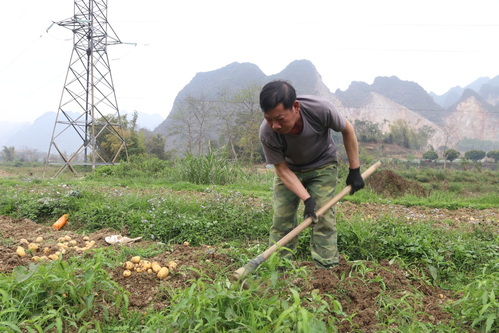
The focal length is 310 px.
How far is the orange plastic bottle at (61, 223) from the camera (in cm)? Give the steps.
Opposite edges: (53, 229), (67, 214)
Actual size ≈ 28.2 cm
Size in pixels = sqrt((67 - 53)^2 + (229 - 214)^2) = 21 px
Distance = focal length * actual size / size in pixels = 310 * 28.2 / 21 = 416.3 cm
